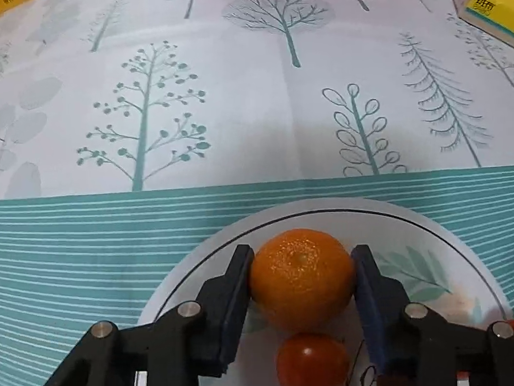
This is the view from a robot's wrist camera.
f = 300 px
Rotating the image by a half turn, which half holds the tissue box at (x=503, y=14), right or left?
left
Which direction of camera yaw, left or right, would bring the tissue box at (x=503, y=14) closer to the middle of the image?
right
